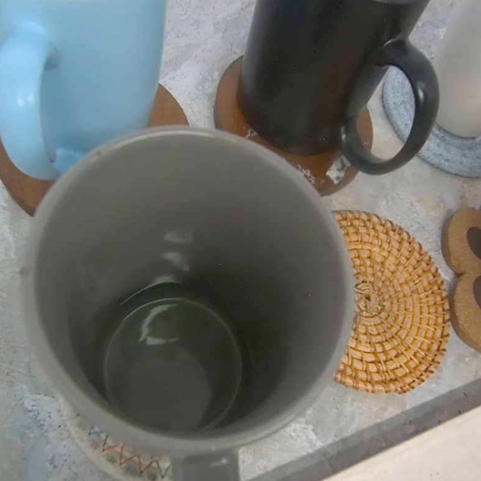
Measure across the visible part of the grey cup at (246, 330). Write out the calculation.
Actual span ≈ 7.0 cm
Edges: (96, 423), (351, 267)
Apparent span = √((351 - 96)² + (423 - 267)²) = 299 px
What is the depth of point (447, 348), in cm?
25.1
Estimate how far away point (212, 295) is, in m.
0.20
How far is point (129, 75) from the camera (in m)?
0.17
